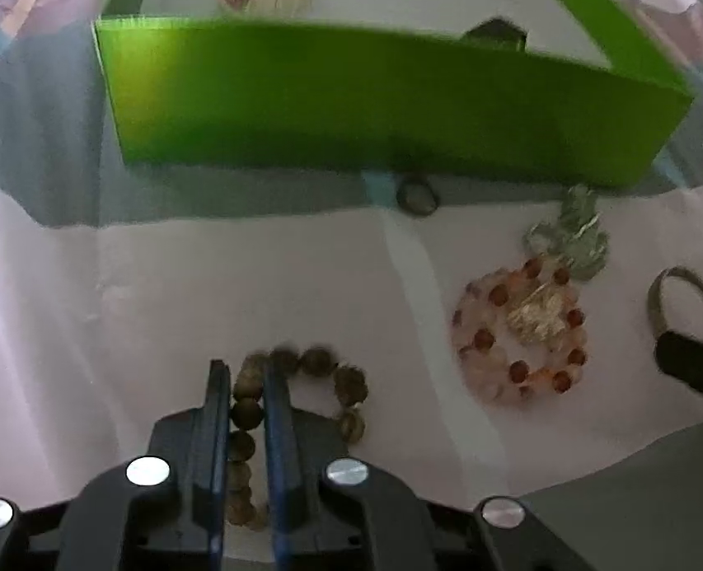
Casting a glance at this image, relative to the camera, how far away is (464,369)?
0.604ft

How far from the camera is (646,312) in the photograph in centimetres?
21.8

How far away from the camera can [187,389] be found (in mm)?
159

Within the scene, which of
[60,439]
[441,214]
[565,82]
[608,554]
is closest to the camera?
[60,439]

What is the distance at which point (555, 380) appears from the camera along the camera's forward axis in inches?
7.20

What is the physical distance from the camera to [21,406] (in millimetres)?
140

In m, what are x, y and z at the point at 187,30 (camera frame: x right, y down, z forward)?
(-0.053, -0.086, 0.149)

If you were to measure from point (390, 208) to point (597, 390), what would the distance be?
0.119 meters

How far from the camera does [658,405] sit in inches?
7.61

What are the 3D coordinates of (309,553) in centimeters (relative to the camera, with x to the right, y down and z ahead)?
(-0.4, 3.8, 6.5)

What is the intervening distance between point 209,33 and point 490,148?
0.437 feet

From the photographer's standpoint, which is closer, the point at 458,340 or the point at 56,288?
the point at 56,288

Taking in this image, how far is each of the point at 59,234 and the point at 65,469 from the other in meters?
0.096

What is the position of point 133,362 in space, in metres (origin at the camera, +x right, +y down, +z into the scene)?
(-0.072, 0.027, 0.159)

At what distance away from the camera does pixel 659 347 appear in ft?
0.675

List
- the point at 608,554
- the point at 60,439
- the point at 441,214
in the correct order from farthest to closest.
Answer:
1. the point at 441,214
2. the point at 608,554
3. the point at 60,439

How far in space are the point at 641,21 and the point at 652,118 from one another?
34.1 centimetres

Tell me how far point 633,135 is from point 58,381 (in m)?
0.271

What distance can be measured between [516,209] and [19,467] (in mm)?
231

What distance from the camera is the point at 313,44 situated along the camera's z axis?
16.2 cm

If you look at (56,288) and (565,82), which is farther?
(565,82)

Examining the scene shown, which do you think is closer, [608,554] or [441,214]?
[608,554]

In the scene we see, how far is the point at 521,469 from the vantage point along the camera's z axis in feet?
0.551
